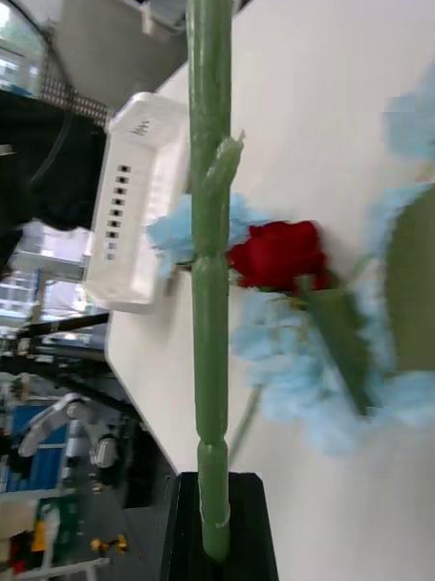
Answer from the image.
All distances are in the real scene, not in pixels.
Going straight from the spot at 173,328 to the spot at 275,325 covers 15.7 inches.
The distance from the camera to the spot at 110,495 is 126.0 inches.
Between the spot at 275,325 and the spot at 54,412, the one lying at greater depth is the spot at 54,412.
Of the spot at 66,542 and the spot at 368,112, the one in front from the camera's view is the spot at 368,112.
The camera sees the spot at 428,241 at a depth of 7.7 inches.
